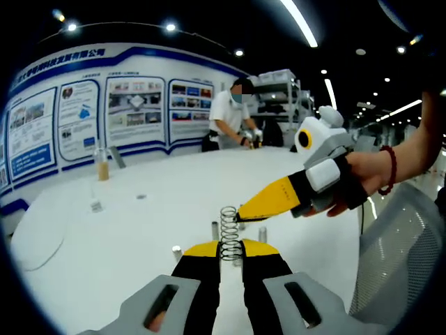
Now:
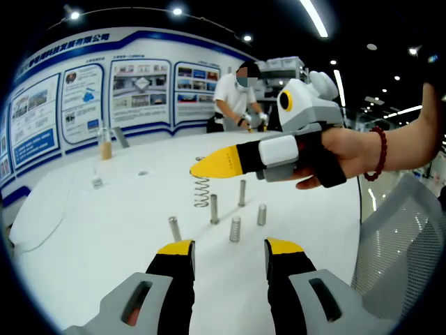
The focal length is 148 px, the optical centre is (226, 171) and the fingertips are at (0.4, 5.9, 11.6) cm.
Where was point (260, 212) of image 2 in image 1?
[261, 234]
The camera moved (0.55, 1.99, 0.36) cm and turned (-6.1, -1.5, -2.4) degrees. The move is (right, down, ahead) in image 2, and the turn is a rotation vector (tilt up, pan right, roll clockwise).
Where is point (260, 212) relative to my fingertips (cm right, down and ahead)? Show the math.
Same point in image 1: (261, 234)
Lens distortion: small
With the camera's turn undone = (261, 234) rotated by (6.1, 1.5, 2.4) degrees = (261, 218)
Parallax in y = 218 - 212 = 6 px, too small to triangulate
Depth by eye ~ 27.4 cm
Right of the camera ~ 6.7 cm
Down from the camera ~ 8.0 cm
From the fingertips = (right, down, depth) - fingertips = (6.7, 8.0, 27.4) - (0.4, 5.9, 11.6) = (6.3, 2.1, 15.8) cm
Would closing now pinch that exact spot? no
